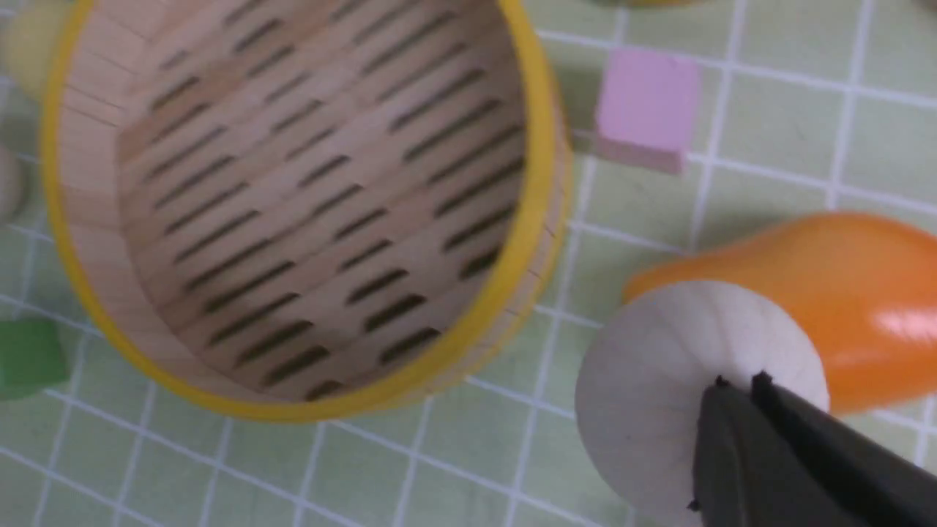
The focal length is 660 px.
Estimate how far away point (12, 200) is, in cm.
36.5
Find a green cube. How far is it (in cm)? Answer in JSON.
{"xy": [34, 364], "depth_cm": 34.2}
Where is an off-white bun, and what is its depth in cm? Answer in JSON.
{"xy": [700, 330], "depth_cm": 11.8}
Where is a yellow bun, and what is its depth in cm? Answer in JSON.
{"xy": [34, 30], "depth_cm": 33.0}
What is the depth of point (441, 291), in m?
0.273
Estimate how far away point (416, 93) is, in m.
0.284
